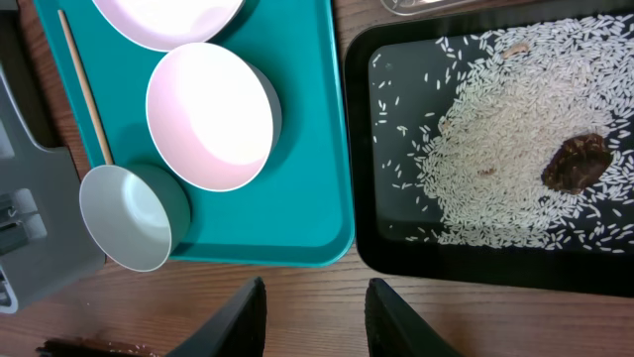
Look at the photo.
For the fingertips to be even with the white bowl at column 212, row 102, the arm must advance 23 cm.
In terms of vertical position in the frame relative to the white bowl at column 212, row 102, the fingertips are further down.
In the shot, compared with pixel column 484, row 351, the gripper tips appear higher.
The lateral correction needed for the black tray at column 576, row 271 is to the right.
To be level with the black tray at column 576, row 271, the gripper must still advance 12 cm.
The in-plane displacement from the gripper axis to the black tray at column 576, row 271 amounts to 19 cm to the right and 9 cm down.
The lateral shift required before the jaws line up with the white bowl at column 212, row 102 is 10 cm to the left.
